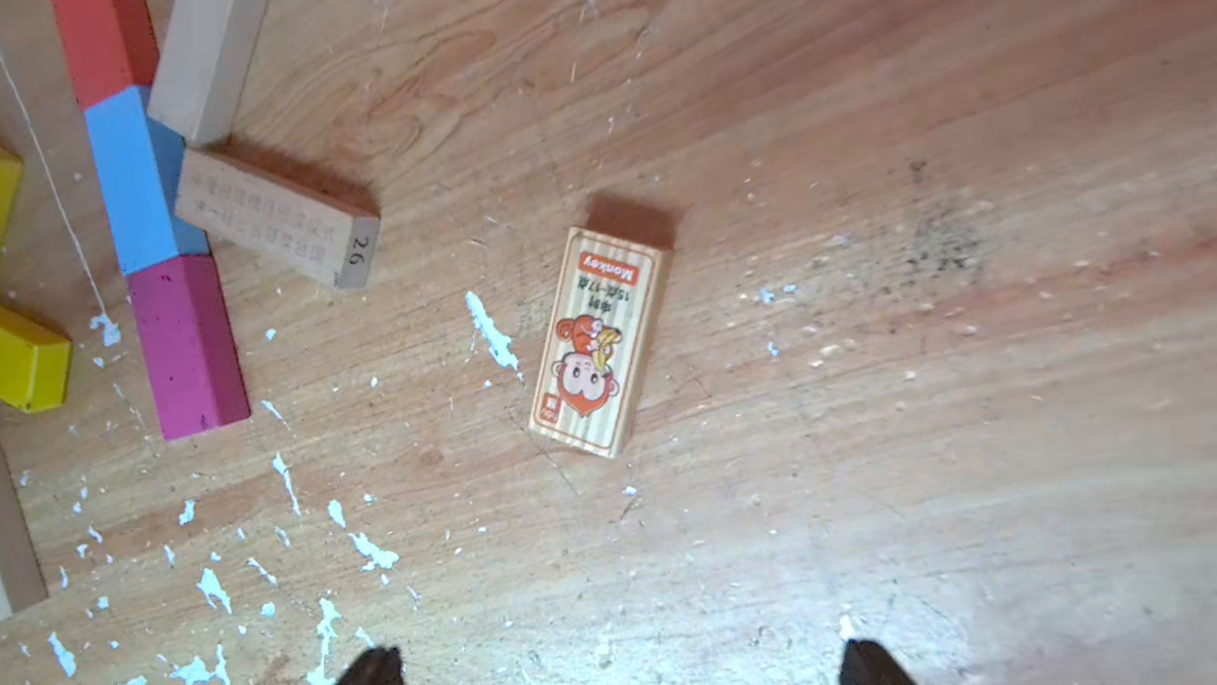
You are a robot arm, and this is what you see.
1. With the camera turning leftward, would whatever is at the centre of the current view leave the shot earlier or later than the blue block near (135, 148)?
earlier
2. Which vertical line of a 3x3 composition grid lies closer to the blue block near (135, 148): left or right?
left
